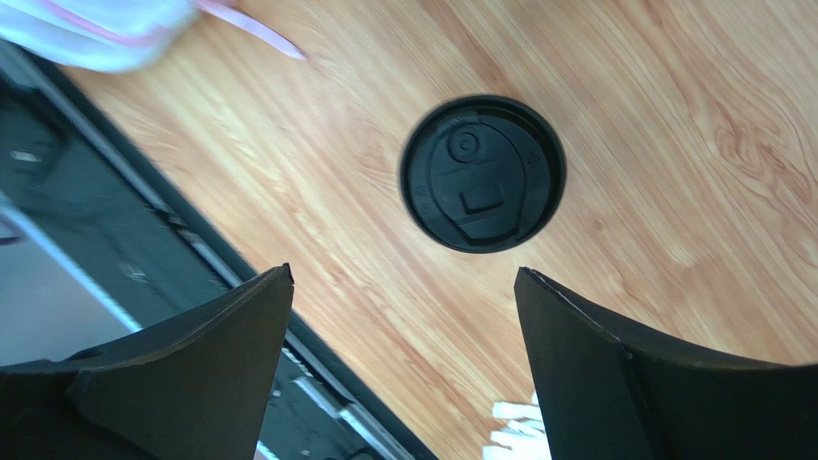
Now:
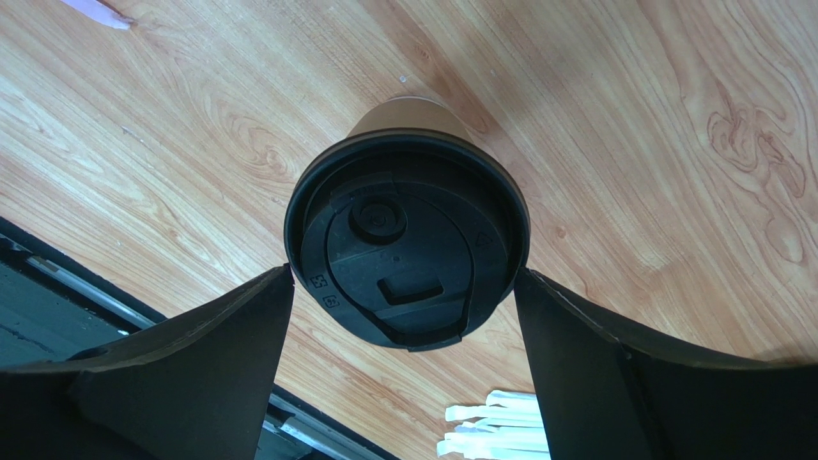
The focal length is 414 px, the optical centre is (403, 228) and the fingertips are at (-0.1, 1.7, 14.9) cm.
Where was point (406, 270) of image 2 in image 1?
[479, 185]
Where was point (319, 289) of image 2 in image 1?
[420, 197]
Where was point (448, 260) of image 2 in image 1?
[509, 176]
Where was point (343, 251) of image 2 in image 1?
[440, 167]
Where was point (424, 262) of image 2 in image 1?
[492, 178]
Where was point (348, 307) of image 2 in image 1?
[438, 213]
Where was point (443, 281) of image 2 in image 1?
[504, 194]
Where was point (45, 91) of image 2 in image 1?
[238, 99]
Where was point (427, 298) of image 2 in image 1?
[492, 208]
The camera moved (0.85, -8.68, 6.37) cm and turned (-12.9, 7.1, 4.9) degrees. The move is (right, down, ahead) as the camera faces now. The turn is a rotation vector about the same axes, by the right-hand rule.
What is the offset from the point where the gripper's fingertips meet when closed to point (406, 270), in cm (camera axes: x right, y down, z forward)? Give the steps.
Match in image 1: (479, 185)
Lens distortion: small
With the camera's turn undone = (479, 185) rotated by (12.9, -7.1, -4.9) degrees = (421, 84)
Disparity in y = 84 − 270 = -186 px
Pixels from centre = 84 − 228 = -144 px
Depth = (focal length × move down − pixels from centre × move ahead) ÷ disparity = (414 × (-8.68) − (-144) × 6.37) ÷ (-186) = (-3593.52 − (-917.28)) ÷ (-186) = -2676.24 ÷ (-186) = 14.4 cm
Right of the camera = (x − centre x) × depth ÷ focal length = (406 − 403) × 14.4 ÷ 414 = 0.1 cm
Down from the camera = (y − centre y) × depth ÷ focal length = (270 − 228) × 14.4 ÷ 414 = 1.5 cm
From the fingertips = (right, down, depth) − fingertips = (0.1, 1.5, 14.4) − (-0.1, 1.7, 14.9) = (0.2, -0.2, -0.5) cm
Between the fingers? yes
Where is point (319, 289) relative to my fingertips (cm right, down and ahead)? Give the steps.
Match in image 1: (420, 197)
Lens distortion: small
With the camera's turn undone = (420, 197) rotated by (12.9, -7.1, -4.9) degrees = (361, 101)
Disparity in y = 101 − 289 = -188 px
Pixels from centre = 101 − 228 = -127 px
Depth = (focal length × move down − pixels from centre × move ahead) ÷ disparity = (414 × (-8.68) − (-127) × 6.37) ÷ (-188) = (-3593.52 − (-808.99)) ÷ (-188) = -2784.53 ÷ (-188) = 14.8 cm
Right of the camera = (x − centre x) × depth ÷ focal length = (319 − 403) × 14.8 ÷ 414 = -3.0 cm
Down from the camera = (y − centre y) × depth ÷ focal length = (289 − 228) × 14.8 ÷ 414 = 2.2 cm
From the fingertips = (right, down, depth) − fingertips = (-3.0, 2.2, 14.8) − (-0.1, 1.7, 14.9) = (-2.9, 0.5, -0.1) cm
Between the fingers? maybe
